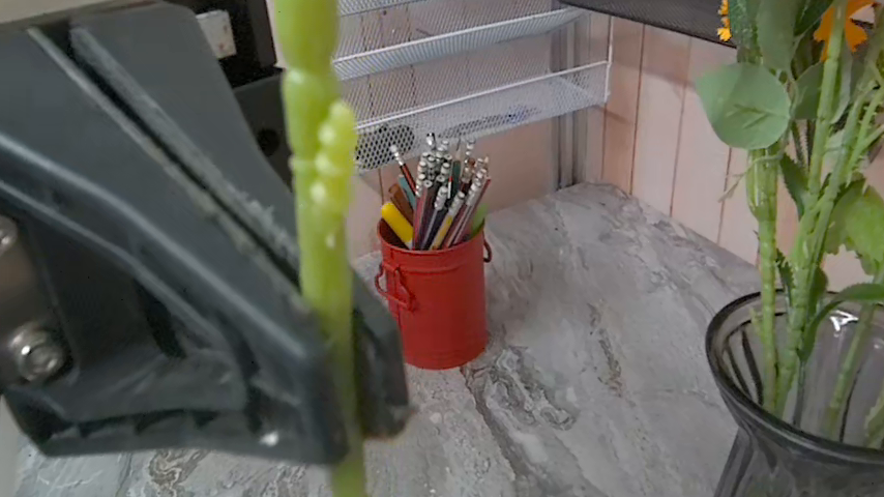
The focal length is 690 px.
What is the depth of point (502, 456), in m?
0.537
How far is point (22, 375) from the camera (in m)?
0.113
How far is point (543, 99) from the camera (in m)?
0.777
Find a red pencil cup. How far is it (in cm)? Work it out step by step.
Pixel: (434, 284)
Endpoints: (431, 369), (432, 250)
Size in pixels = √((432 - 431)² + (369 - 250)²) = 119 px
True size ≈ 11.0 cm
Distance from the camera = focal length × true size / size in pixels = 690 × 11.0 / 119 = 63.8 cm
